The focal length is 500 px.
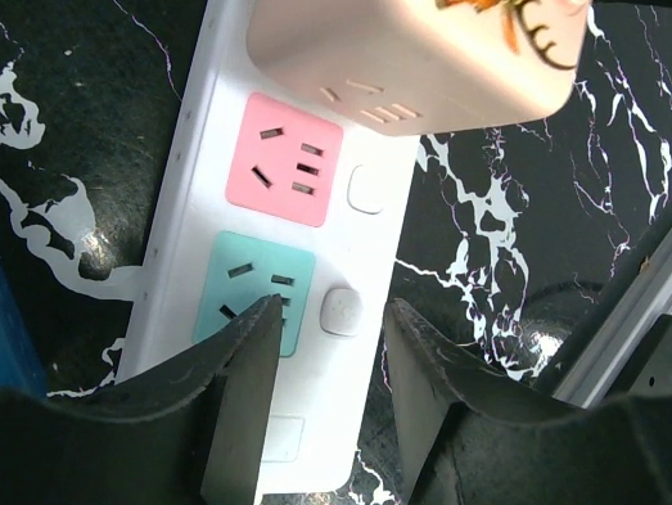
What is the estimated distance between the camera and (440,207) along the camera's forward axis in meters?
0.23

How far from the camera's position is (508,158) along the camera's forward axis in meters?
0.25

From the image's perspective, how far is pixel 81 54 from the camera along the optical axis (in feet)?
0.49

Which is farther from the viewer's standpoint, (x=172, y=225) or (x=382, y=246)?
(x=382, y=246)

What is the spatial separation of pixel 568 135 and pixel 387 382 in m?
0.17

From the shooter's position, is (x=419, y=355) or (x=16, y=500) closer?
(x=16, y=500)

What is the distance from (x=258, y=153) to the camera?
14.7 centimetres

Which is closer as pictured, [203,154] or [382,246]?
[203,154]

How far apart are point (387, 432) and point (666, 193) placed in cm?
25.1

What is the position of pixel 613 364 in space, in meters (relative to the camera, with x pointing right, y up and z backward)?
(0.171, -0.069, -0.309)

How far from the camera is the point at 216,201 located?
0.14 meters

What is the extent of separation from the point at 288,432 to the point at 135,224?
0.08 meters

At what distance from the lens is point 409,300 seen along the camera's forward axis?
21.9 centimetres

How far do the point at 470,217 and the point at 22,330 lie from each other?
18.4cm

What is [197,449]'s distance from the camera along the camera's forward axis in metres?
0.08

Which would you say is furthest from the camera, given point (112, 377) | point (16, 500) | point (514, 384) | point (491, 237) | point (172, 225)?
point (491, 237)

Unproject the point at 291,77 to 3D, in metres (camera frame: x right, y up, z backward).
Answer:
(-0.011, 0.042, -0.120)

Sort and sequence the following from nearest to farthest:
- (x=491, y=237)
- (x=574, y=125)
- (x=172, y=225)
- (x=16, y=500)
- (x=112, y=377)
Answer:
(x=16, y=500), (x=172, y=225), (x=112, y=377), (x=491, y=237), (x=574, y=125)

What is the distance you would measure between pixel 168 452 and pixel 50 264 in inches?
4.30

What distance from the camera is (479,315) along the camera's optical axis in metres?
0.24

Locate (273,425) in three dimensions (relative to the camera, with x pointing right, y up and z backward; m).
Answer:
(-0.020, -0.054, -0.155)

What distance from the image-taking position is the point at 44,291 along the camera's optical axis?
14.7cm

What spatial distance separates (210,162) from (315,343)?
0.214 ft
